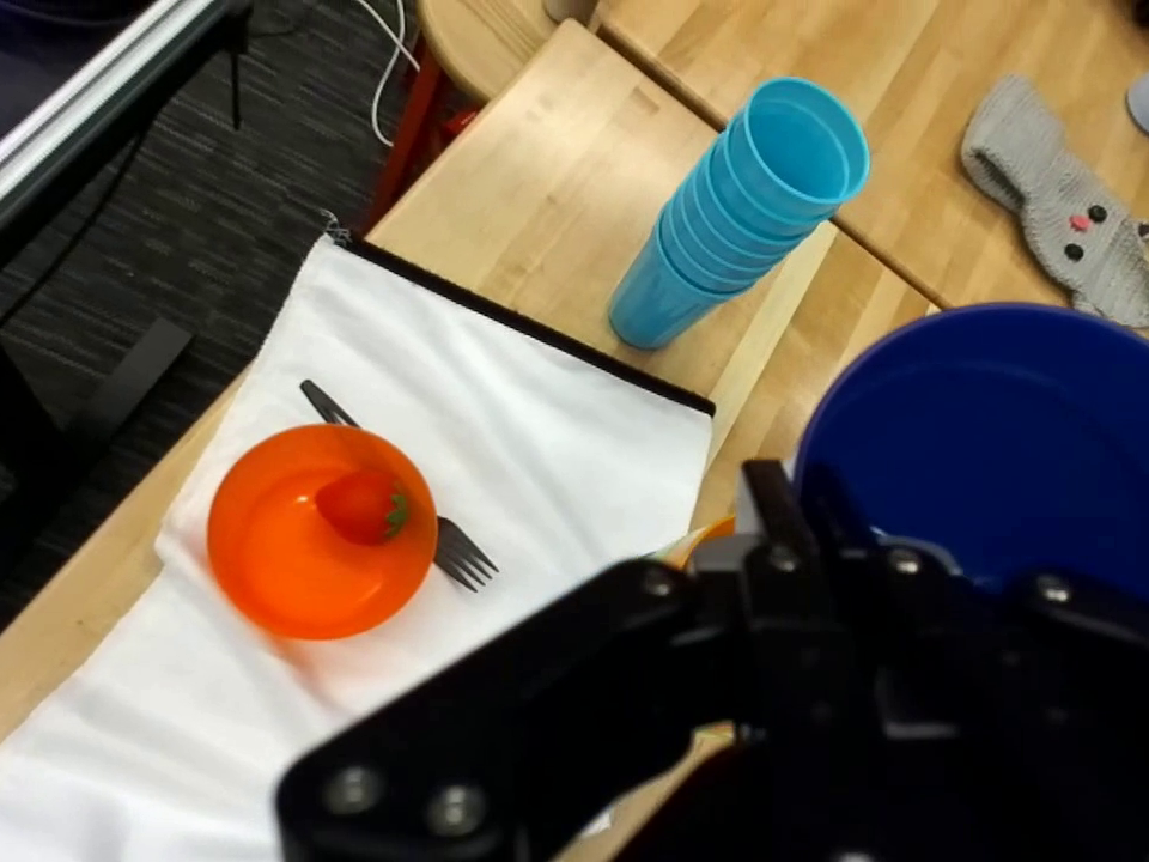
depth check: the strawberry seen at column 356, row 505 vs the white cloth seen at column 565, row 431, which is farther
white cloth
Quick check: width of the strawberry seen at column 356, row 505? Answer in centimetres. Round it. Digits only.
4
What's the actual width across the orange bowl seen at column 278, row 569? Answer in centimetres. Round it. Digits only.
12
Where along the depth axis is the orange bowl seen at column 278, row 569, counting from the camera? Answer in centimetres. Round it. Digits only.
50
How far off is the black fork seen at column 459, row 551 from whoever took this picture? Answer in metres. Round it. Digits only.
0.54
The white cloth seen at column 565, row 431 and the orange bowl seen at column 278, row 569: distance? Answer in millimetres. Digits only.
200
